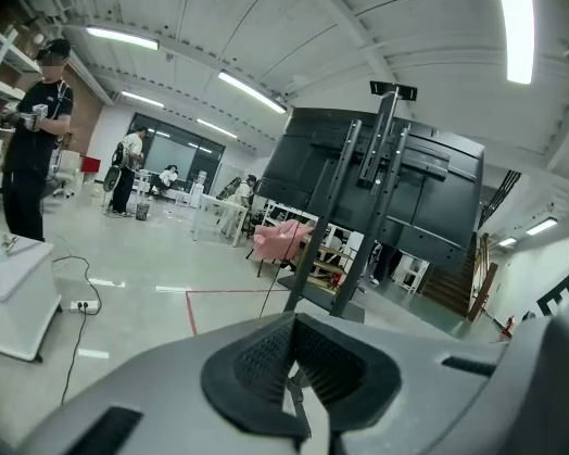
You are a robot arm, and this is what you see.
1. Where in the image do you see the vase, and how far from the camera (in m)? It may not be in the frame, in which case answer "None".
None
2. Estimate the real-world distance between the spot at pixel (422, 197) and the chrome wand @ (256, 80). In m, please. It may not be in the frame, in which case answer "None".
None
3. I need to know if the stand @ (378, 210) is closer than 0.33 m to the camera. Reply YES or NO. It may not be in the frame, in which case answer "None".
NO
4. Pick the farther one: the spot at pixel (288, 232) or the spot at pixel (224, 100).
I'd go with the spot at pixel (224, 100).
